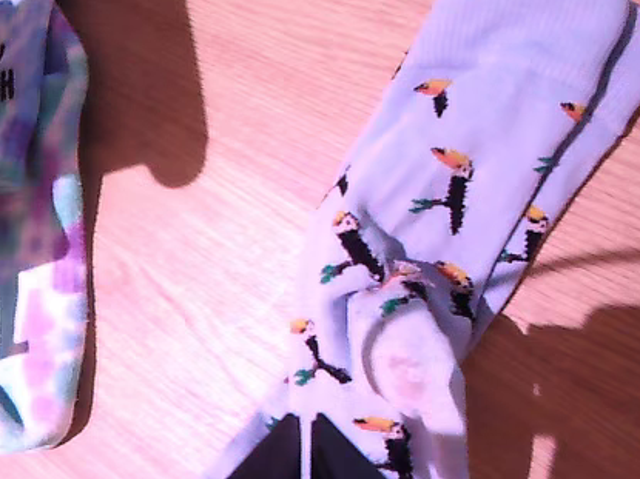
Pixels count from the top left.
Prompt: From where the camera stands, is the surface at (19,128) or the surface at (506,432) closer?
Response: surface at (506,432)

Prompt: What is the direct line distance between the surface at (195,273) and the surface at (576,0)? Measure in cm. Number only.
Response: 16.6

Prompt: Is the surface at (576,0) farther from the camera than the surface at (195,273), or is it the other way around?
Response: surface at (195,273)

